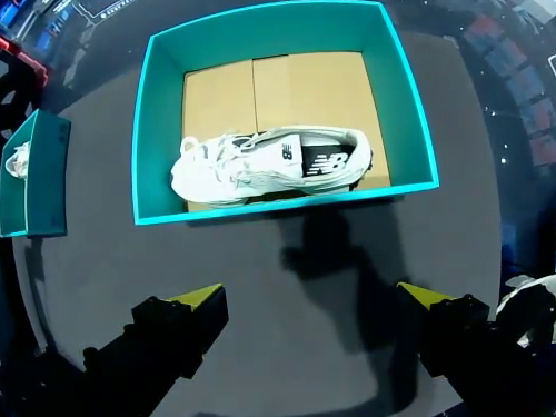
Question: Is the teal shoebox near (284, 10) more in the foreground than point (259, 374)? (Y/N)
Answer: Y

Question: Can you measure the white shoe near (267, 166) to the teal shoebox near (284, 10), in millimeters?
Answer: 244

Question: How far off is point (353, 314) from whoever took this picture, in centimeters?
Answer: 36.7

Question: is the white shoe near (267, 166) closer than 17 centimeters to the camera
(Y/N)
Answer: N

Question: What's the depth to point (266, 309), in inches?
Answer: 15.0

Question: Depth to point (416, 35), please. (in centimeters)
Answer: 36.2

